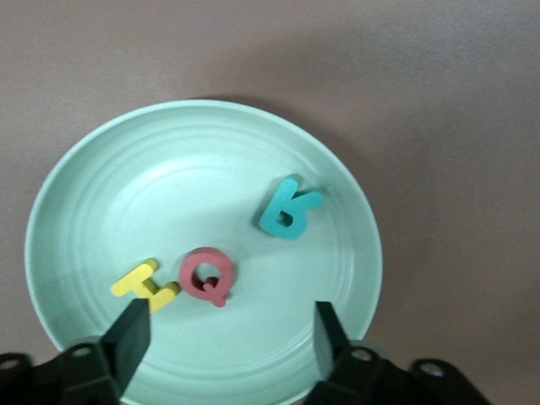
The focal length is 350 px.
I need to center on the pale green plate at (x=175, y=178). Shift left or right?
left
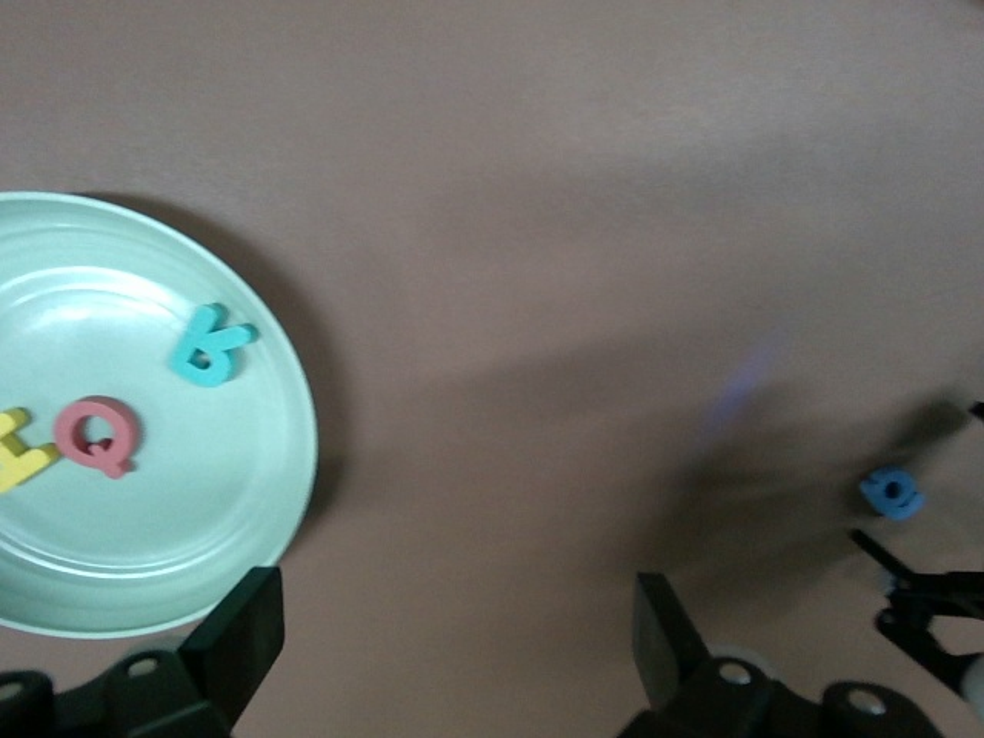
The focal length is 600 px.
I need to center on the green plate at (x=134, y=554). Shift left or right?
left
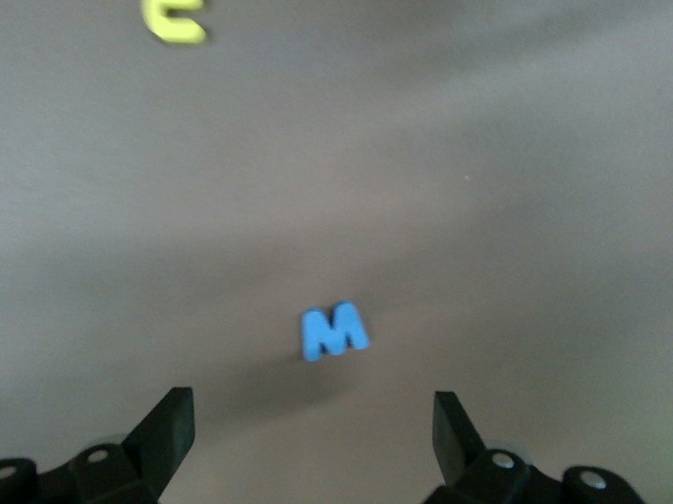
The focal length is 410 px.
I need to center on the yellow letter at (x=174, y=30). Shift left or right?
left
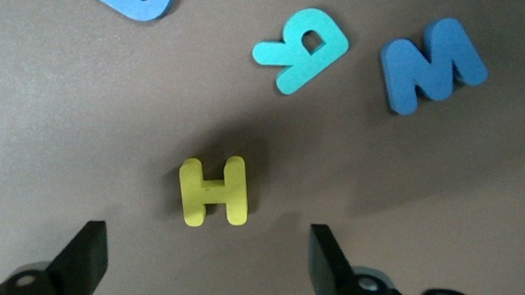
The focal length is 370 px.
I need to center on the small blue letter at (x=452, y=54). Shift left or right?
right
